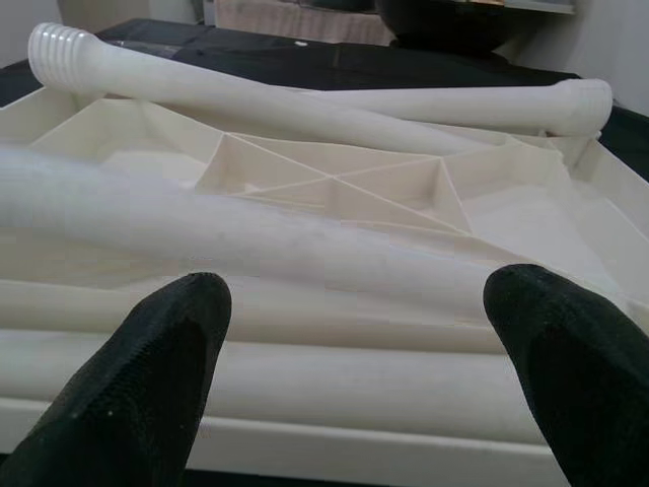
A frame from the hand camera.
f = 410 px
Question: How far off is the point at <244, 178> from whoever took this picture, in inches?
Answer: approximately 13.1 in

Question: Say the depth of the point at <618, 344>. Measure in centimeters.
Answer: approximately 6.3 cm

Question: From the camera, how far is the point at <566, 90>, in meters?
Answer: approximately 0.382 m

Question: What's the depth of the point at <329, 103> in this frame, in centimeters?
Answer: approximately 36.1 cm

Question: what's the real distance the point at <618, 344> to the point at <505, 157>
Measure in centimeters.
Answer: approximately 34.3 cm

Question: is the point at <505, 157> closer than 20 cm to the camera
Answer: no

